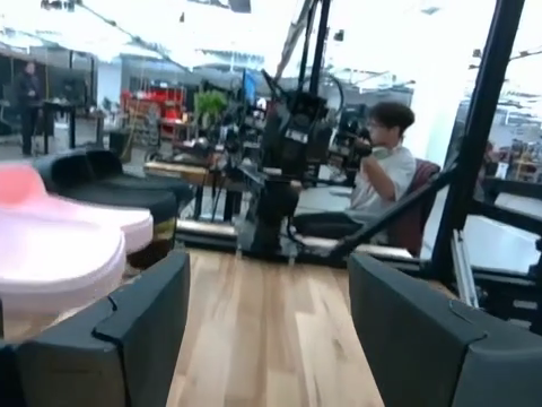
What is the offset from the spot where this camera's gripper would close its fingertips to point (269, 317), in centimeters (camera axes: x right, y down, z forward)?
(-0.5, 14.7, 42.9)

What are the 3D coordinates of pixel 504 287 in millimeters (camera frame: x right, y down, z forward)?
(477, 173, 785)

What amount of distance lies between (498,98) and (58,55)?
5065 millimetres

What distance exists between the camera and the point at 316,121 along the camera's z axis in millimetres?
608

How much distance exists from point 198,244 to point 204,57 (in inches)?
164.79

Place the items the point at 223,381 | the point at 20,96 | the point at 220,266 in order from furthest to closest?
the point at 20,96, the point at 220,266, the point at 223,381

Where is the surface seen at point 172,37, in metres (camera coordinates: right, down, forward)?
(-1.220, -2.035, 4.416)

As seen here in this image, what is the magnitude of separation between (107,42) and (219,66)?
1444mm

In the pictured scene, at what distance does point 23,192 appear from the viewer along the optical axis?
33.5 centimetres

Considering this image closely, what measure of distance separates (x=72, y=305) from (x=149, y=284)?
6.62 inches

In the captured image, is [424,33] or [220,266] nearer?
[220,266]

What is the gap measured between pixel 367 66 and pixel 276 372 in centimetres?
441.1

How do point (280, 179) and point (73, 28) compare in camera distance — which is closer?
point (280, 179)

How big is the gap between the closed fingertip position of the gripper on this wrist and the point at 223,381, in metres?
0.34

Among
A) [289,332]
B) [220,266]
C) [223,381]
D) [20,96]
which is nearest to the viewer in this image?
[223,381]

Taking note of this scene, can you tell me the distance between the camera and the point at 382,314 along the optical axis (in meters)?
0.09

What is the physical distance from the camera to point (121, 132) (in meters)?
4.65

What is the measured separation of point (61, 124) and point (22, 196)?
4937 millimetres

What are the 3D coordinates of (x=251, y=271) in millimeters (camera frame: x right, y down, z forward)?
(-39, 129, 691)

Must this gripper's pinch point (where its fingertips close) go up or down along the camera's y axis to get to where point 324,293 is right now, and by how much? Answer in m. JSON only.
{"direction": "down", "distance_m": 0.137}

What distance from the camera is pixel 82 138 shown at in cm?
460.8

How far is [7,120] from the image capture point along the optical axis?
4074mm

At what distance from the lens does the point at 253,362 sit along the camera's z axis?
434 mm

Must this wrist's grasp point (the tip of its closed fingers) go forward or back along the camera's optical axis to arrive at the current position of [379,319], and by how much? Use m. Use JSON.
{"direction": "back", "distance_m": 0.022}

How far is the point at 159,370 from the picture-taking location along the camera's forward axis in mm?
76

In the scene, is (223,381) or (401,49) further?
(401,49)

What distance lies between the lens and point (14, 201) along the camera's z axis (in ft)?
1.07
